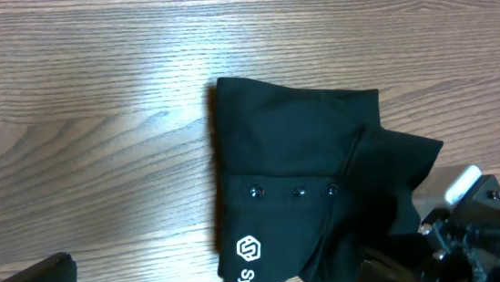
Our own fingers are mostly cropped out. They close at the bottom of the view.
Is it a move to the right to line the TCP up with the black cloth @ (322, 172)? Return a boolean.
true
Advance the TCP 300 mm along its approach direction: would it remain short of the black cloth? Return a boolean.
false
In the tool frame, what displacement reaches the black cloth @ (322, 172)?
101 mm to the right, then 59 mm down, then 181 mm forward
